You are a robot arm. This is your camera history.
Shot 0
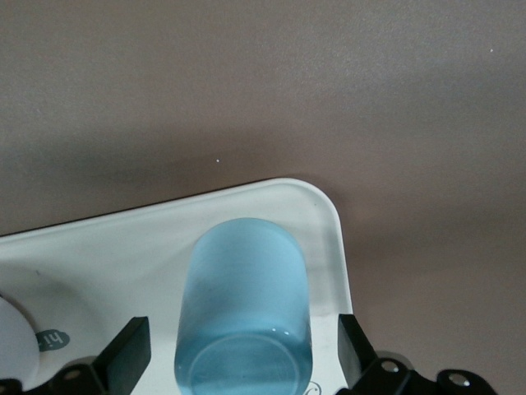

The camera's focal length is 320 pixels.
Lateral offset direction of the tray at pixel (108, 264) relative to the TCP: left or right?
Left.
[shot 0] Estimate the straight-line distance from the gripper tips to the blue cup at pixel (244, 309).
4.6 centimetres.
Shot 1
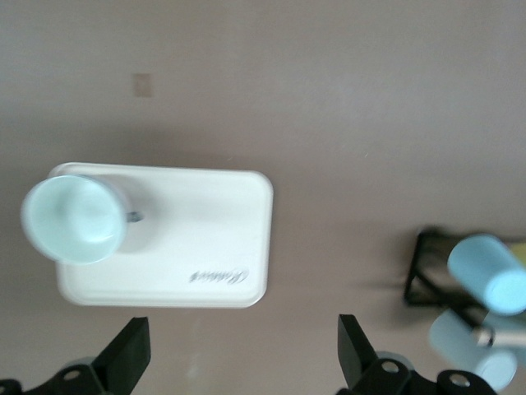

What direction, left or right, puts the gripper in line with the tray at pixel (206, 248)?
Left.
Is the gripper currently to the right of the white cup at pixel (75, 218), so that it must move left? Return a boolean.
True
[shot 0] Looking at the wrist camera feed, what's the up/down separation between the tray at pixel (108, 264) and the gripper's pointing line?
Up by 1.9 centimetres.
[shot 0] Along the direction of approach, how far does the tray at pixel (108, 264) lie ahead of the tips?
3.6 centimetres.
